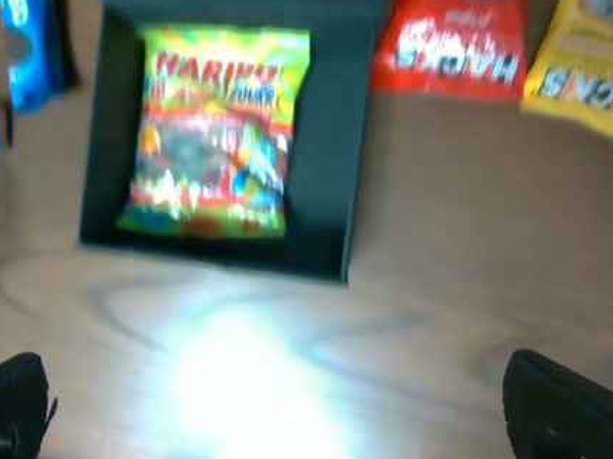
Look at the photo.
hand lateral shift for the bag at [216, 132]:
4.4 centimeters left
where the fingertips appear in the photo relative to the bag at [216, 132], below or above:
below
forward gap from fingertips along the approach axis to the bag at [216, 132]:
30.2 centimeters
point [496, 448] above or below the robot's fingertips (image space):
below
